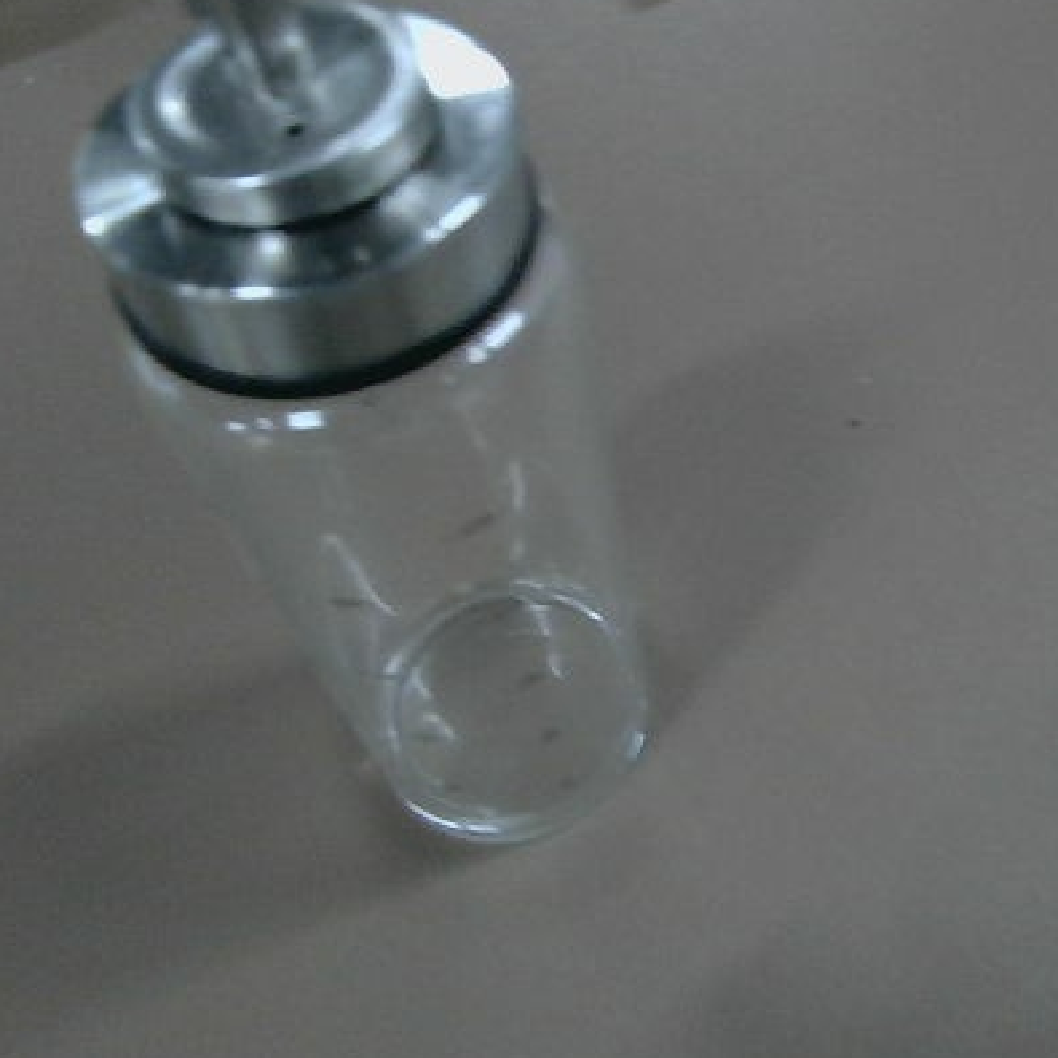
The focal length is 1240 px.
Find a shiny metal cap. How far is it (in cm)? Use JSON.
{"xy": [306, 199], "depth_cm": 13.7}
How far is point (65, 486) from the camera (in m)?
0.318
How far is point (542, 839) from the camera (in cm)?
26.2
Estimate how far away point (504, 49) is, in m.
0.402
